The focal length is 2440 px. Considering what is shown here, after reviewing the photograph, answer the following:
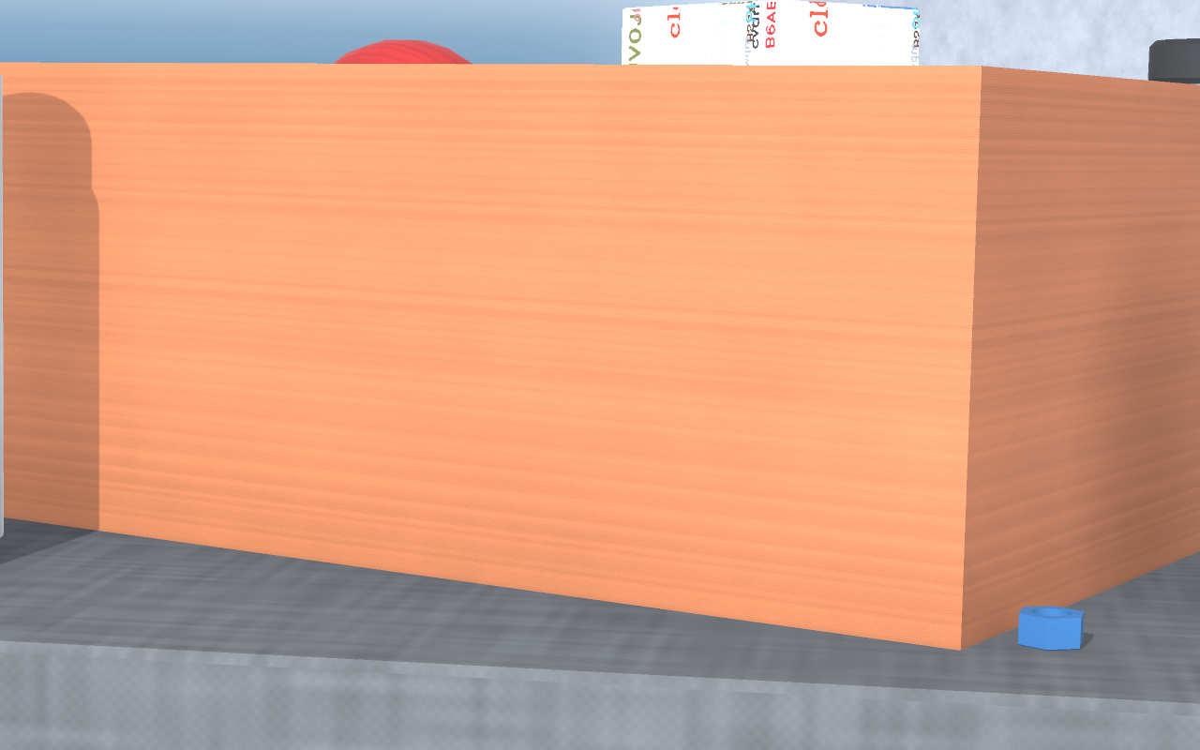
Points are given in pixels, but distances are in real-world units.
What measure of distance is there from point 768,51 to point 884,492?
376 millimetres

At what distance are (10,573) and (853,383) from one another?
203 mm

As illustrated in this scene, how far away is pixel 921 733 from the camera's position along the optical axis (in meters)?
0.467

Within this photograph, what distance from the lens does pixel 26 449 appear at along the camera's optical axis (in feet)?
2.108

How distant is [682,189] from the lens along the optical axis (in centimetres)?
53.2

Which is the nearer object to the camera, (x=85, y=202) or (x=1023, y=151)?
(x=1023, y=151)

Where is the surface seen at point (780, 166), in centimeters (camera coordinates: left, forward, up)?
(-3.8, 51.9, 4.4)

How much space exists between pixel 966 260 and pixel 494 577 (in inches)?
5.48

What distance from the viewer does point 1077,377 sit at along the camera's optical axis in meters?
0.551

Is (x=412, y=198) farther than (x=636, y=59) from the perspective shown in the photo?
No

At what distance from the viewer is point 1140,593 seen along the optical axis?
1.878ft

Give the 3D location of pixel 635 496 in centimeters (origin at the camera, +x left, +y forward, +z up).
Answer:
(-0.8, 54.4, -2.7)

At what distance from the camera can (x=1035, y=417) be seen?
0.531 metres

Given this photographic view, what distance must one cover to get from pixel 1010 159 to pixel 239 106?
195 millimetres

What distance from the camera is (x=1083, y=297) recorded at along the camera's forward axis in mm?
550

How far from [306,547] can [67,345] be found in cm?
9.1

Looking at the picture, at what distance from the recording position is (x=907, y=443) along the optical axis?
1.666 feet

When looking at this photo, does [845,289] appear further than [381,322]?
No

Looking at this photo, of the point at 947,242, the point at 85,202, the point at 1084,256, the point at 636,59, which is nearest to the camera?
the point at 947,242

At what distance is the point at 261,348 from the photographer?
1.961 feet

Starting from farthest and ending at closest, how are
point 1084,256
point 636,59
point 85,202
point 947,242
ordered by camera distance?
point 636,59 → point 85,202 → point 1084,256 → point 947,242

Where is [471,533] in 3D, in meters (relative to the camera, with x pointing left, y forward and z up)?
(0.030, 0.568, -0.037)

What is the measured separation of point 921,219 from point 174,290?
0.204 m
